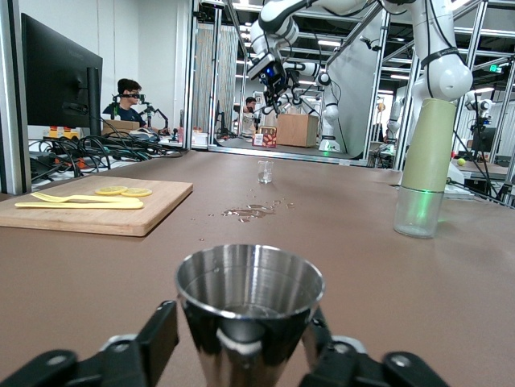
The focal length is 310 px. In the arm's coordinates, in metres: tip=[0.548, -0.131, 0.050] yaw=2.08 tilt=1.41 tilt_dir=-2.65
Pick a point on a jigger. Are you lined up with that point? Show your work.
Jigger: at (249, 297)
Going straight down, the gripper lands at: (240, 314)
Gap right in the image ≈ 0.005 m
Gap up in the image ≈ -0.002 m
Image right, in the arm's axes = (cos(yaw), sin(yaw)) = (cos(2.08), sin(2.08)) = (-0.487, 0.873)
Image up, in the arm's axes = (-sin(yaw), cos(yaw)) = (-0.873, -0.487)
Move = gap right · image right + gap up · image up = 0.005 · (-0.487, 0.873) + (-0.002) · (-0.873, -0.487) = (-0.001, 0.005) m
Target = tip + move = (0.548, -0.131) + (-0.001, 0.005) = (0.547, -0.126) m
Distance to move = √((-0.001)² + 0.005²) = 0.005 m
Lined up (within 0.02 m)? 0.005 < 0.02, so yes
